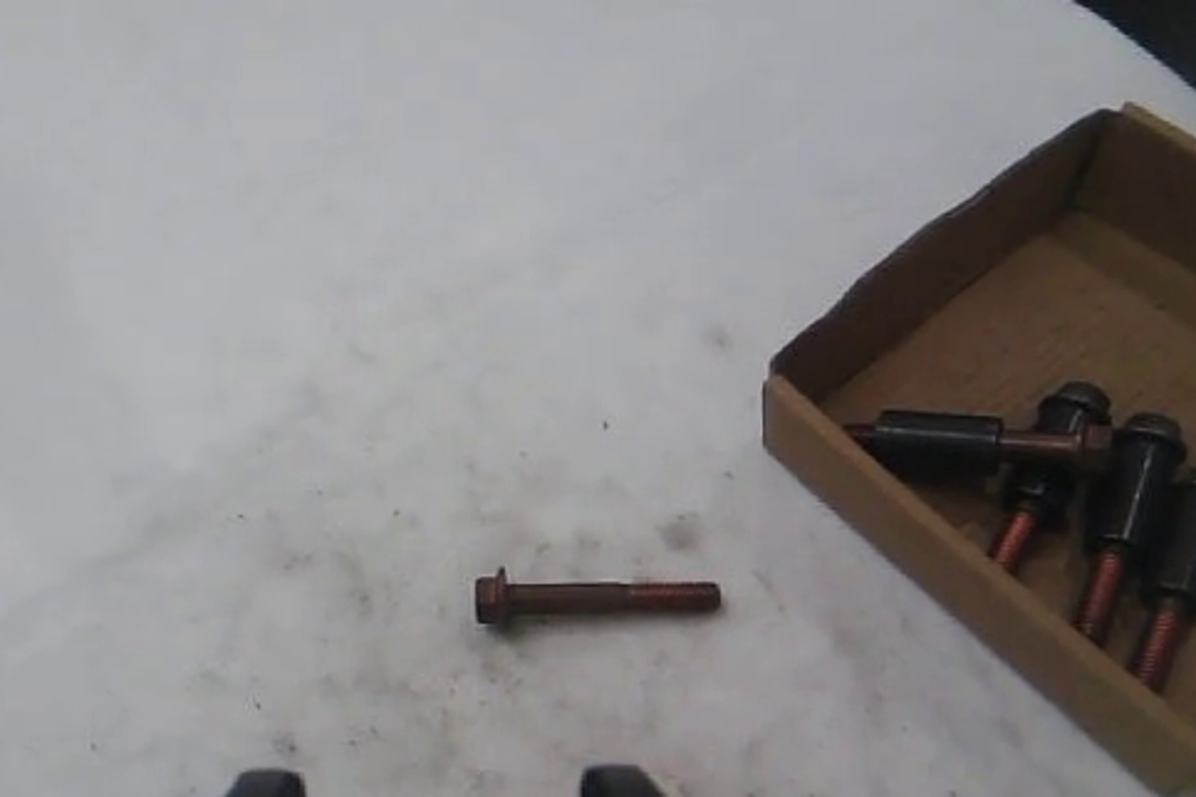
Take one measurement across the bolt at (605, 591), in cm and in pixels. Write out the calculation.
Actual size ≈ 7.2 cm
Edge pixels: (477, 602), (713, 582)
Size in pixels = sqrt((713 - 477)^2 + (602 - 582)^2) = 237 px
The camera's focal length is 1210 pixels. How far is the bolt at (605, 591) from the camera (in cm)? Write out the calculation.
Depth = focal length * actual size / size in pixels = 1210 * 7.2 / 237 = 36.8 cm
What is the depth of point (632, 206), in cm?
44.4
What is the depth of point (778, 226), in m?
0.429
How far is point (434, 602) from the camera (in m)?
0.385
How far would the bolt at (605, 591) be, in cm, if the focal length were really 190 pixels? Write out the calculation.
Depth = focal length * actual size / size in pixels = 190 * 7.2 / 237 = 5.8 cm
